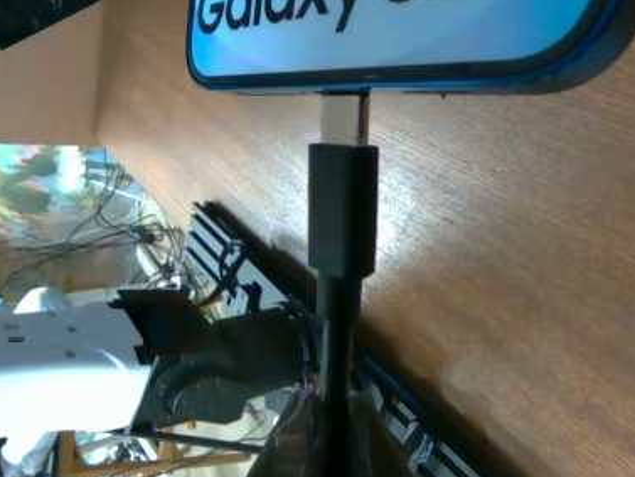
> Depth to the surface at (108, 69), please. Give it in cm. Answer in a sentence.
The camera is separated from the surface at (108, 69) by 76.1 cm.
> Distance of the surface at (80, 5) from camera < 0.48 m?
Yes.
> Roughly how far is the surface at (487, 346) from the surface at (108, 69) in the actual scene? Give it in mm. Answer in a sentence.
In the real scene, the surface at (487, 346) and the surface at (108, 69) are separated by 655 mm, point to point.
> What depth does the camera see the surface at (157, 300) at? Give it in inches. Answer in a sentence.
The surface at (157, 300) appears at a camera distance of 14.7 in.
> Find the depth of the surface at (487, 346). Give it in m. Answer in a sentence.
Relative to the camera, the surface at (487, 346) sits at a depth of 0.333 m.
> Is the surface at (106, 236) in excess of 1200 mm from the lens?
Yes.
